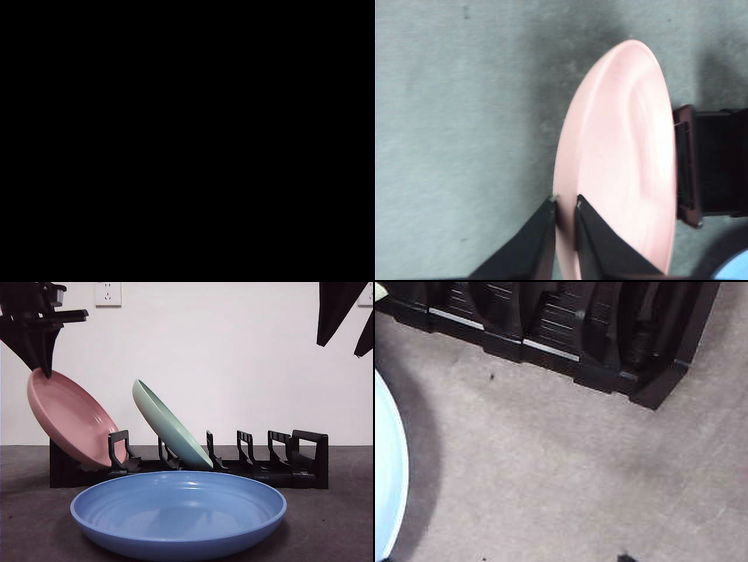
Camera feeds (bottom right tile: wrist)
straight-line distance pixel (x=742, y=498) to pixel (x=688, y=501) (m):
0.03
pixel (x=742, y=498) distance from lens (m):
0.30
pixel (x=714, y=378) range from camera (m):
0.31
